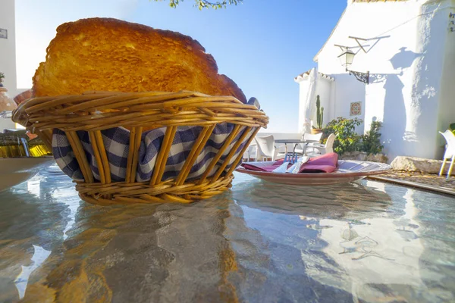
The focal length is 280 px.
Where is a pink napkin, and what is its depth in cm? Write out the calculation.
Location: (307, 167)
Edge pixels: (243, 167), (337, 162)
Size in pixels = sqrt((337 - 243)^2 + (167 - 162)^2) = 94 px
Real size: about 16.2 cm
Depth = focal length * real size / size in pixels = 280 * 16.2 / 94 = 48.3 cm
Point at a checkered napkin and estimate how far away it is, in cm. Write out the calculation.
Location: (148, 151)
Edge pixels: (54, 157), (245, 143)
Size in pixels = sqrt((245 - 54)^2 + (157 - 143)^2) = 192 px
Real size: about 18.8 cm
Depth = focal length * real size / size in pixels = 280 * 18.8 / 192 = 27.4 cm
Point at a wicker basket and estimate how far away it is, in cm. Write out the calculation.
Location: (135, 120)
Edge pixels: (12, 118), (246, 148)
Size in pixels = sqrt((246 - 12)^2 + (148 - 118)^2) = 236 px
Real size: about 21.8 cm
Depth = focal length * real size / size in pixels = 280 * 21.8 / 236 = 25.9 cm
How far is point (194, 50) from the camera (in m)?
0.410
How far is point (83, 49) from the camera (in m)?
0.372
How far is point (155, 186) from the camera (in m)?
0.282
